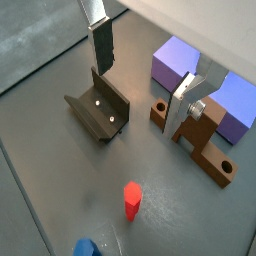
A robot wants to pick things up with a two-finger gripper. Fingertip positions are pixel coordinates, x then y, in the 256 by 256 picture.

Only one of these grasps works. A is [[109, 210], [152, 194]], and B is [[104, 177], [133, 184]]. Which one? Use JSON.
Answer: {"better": "A", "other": "finger_hits_object"}

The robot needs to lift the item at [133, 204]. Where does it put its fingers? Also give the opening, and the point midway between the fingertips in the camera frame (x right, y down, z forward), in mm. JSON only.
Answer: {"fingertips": [[116, 198], [147, 205]], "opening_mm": 44, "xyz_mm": [9, 76, 214]}

